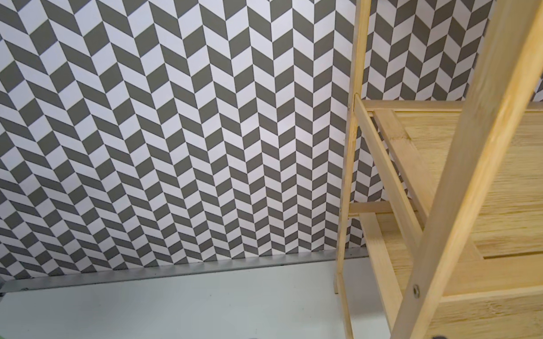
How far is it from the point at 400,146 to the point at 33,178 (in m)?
0.528

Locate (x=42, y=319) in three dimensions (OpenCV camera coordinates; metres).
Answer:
(-0.332, 0.210, 0.523)

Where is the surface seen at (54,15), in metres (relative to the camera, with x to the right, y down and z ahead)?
(-0.235, -0.161, 0.392)

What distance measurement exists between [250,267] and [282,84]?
1.052 feet

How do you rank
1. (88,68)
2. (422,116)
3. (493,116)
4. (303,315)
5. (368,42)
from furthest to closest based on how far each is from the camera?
(303,315)
(88,68)
(368,42)
(422,116)
(493,116)

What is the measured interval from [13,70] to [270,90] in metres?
0.301

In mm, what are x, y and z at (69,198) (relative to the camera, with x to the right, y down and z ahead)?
(-302, 43, 535)

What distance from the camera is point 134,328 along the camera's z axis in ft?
1.620

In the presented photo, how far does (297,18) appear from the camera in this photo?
374 mm

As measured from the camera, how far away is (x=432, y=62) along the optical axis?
1.294 feet

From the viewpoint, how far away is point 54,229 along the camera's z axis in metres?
0.567

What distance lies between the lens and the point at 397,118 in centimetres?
27.9

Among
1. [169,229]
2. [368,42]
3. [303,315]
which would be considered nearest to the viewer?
[368,42]

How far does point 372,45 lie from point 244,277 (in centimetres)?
41.3

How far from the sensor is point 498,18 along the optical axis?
89 millimetres

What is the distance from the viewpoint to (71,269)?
2.007 ft

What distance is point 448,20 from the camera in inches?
14.25

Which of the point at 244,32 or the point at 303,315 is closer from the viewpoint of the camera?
the point at 244,32

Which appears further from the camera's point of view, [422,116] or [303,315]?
[303,315]

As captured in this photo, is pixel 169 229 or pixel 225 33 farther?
pixel 169 229

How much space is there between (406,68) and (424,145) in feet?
0.682

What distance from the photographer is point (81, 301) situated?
21.15 inches

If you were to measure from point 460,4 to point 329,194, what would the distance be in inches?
13.20
